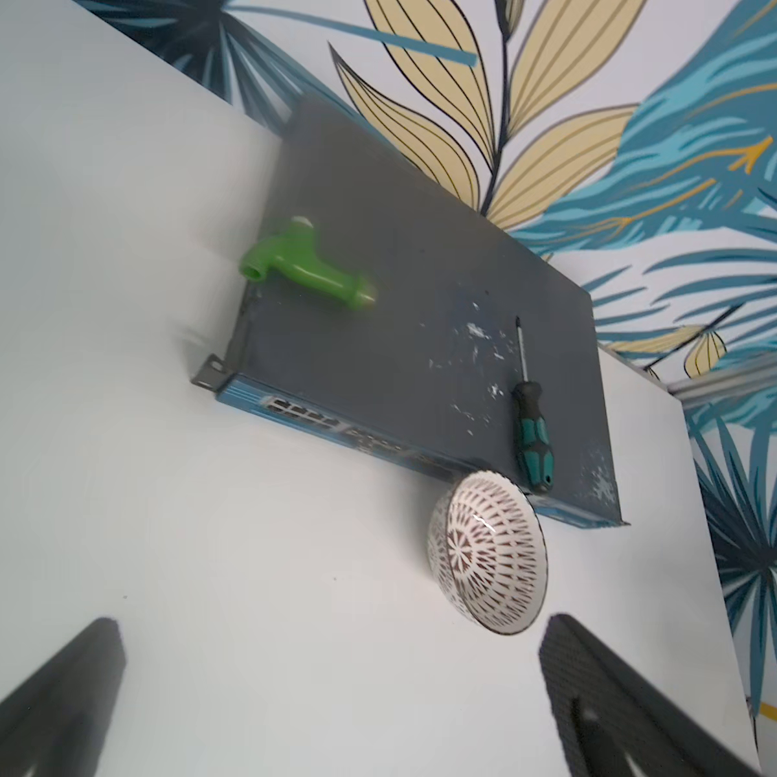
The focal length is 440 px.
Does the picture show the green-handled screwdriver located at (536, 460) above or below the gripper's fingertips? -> Above.
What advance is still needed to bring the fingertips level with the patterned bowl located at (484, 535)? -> 23.0 cm.
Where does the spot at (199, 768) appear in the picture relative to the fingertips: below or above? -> Below.
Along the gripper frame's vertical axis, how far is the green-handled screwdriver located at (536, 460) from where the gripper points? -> 14.0 cm down.
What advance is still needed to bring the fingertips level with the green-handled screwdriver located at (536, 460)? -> 25.4 cm.
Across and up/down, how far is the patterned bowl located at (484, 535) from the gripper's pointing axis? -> 13.9 cm to the right, 20.0 cm down.
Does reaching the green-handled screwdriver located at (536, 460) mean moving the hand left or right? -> Right.
